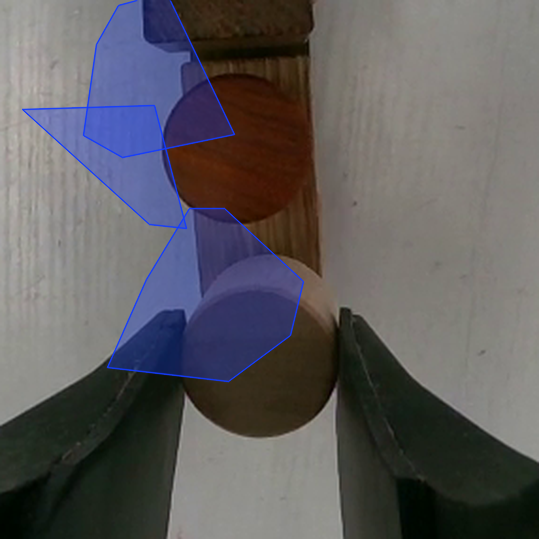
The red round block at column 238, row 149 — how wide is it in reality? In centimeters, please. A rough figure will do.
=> Approx. 3 cm.
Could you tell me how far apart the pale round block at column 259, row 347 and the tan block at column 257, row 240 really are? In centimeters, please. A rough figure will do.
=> Approx. 5 cm.
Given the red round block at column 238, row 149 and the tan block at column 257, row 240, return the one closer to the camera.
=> The red round block.
